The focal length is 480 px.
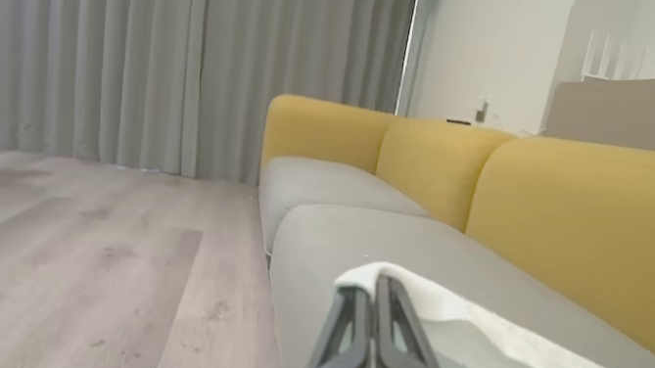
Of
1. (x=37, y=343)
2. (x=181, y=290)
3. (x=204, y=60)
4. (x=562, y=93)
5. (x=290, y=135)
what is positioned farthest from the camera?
(x=204, y=60)

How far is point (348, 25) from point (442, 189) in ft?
6.96

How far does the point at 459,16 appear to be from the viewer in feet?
9.01

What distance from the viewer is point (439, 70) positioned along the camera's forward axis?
9.542ft

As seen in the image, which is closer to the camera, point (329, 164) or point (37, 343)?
point (37, 343)

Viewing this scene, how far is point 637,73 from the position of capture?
5.504ft

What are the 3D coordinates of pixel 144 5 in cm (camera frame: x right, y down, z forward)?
(-115.7, -112.5, 331.3)

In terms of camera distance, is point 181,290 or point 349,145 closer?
point 181,290

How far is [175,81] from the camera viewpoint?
11.115 ft

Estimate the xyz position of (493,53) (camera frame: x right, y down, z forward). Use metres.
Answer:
(0.769, -0.601, 2.249)

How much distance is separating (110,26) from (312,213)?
102.84 inches

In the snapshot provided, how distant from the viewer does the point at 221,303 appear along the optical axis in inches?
57.32

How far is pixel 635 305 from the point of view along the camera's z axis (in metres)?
0.81

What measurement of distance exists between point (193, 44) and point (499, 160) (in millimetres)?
2507

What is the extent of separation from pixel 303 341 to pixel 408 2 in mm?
3288

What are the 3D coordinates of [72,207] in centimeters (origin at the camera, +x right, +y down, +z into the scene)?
(-112.6, 11.2, 221.1)

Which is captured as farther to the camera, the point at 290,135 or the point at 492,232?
the point at 290,135

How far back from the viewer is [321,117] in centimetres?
271.3

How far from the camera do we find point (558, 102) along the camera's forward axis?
67.21 inches

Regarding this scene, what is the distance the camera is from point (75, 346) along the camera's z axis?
1.09 metres

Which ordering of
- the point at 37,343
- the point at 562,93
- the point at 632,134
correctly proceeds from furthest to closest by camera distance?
the point at 562,93 → the point at 632,134 → the point at 37,343

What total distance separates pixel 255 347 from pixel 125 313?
37.3 cm

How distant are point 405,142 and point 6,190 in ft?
6.13
